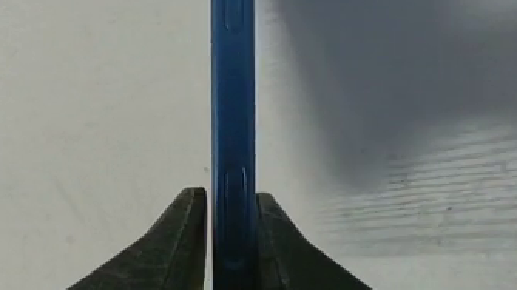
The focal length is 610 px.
Operator: How far left or right of the fingertips is the blue phone at pixel <238, 68>?
Robot: 0.3 centimeters to the right
